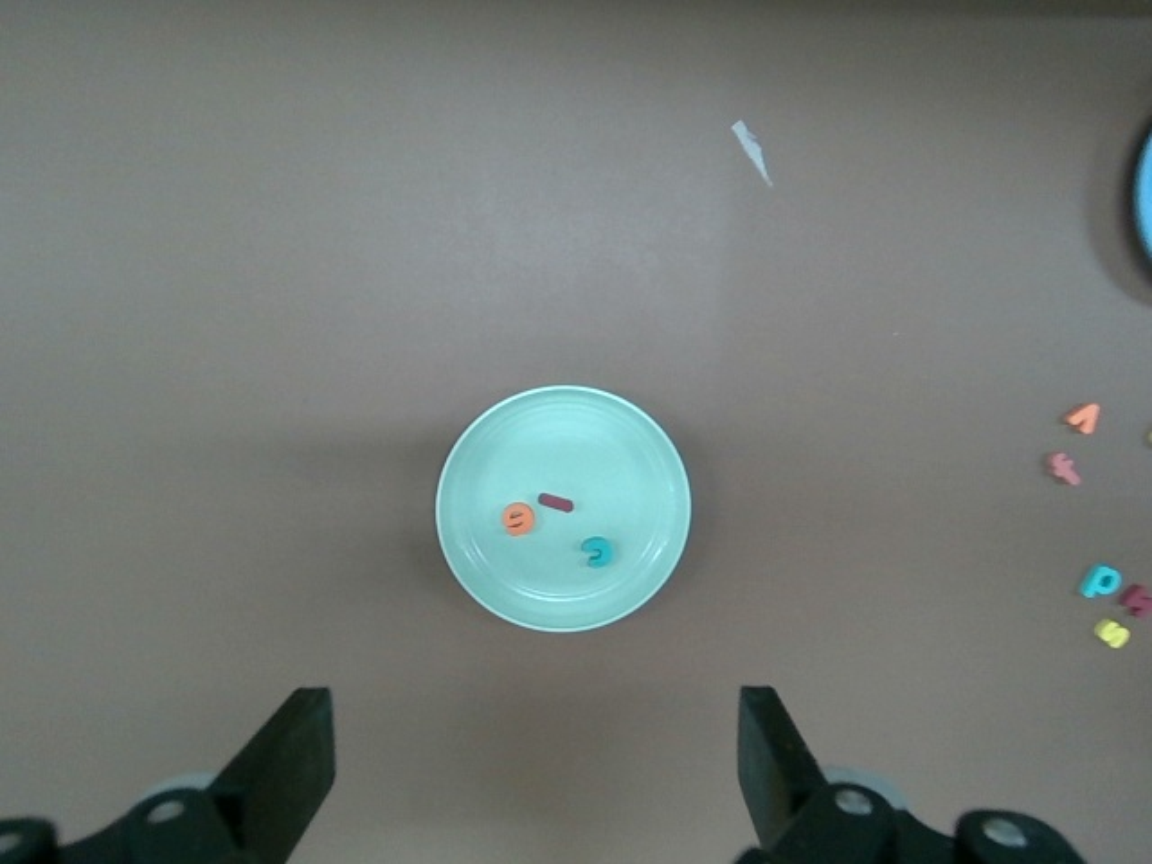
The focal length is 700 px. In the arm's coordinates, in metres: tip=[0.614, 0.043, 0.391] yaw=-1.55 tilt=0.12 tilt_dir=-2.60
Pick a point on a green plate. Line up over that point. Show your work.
Green plate: at (639, 441)
Going straight down, the gripper lands at: (537, 424)
Gap right in the picture ~ 0.080 m
Gap up in the picture ~ -0.017 m
Picture right, in the arm's axes = (cos(yaw), sin(yaw)) = (cos(-1.55), sin(-1.55)) = (0.021, -1.000)
Picture up, in the arm's axes = (-sin(yaw), cos(yaw)) = (1.000, 0.021)
Move = gap right * picture right + gap up * picture up = 0.080 * (0.021, -1.000) + (-0.017) * (1.000, 0.021) = (-0.015, -0.080) m
Target = tip + move = (0.614, 0.043) + (-0.015, -0.080) = (0.599, -0.037) m
Distance to move = sqrt((-0.015)**2 + (-0.080)**2) = 0.081 m
Lined up to begin with (within 0.02 m)? 0.081 >= 0.02, so no
